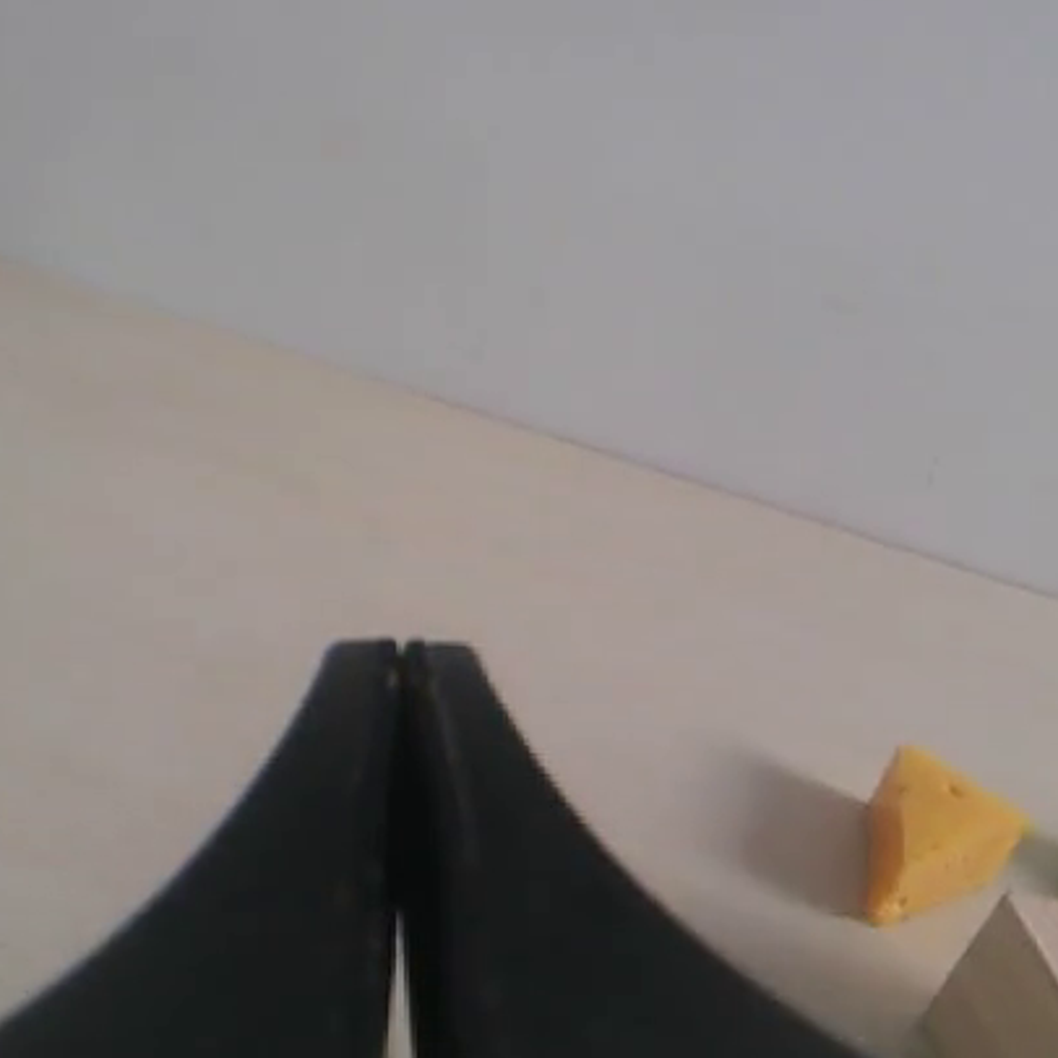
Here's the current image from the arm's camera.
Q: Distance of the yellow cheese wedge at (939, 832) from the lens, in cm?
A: 44.0
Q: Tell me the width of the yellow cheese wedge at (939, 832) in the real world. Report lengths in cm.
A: 4.9
